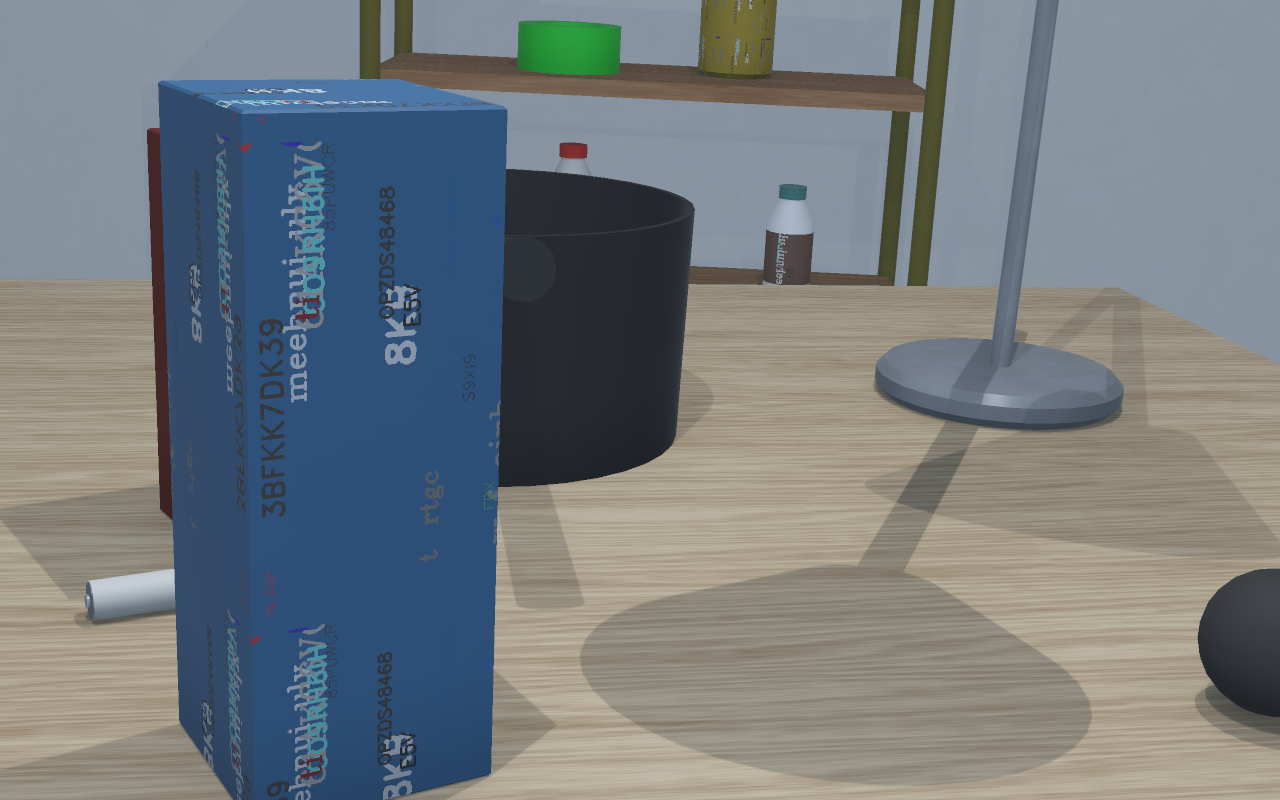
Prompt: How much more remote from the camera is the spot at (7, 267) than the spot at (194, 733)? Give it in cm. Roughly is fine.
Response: Around 282 centimetres, I think.

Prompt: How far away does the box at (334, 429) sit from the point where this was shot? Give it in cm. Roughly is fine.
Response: Its depth is about 44 centimetres.

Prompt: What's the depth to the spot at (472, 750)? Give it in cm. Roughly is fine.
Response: Estimated at 49 centimetres.

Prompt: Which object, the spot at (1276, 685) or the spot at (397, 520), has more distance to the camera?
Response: The spot at (1276, 685) sits farther back.

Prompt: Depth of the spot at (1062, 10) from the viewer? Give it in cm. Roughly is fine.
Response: About 315 centimetres from the camera.

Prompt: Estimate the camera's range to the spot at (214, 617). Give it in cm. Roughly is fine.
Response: About 47 centimetres from the camera.

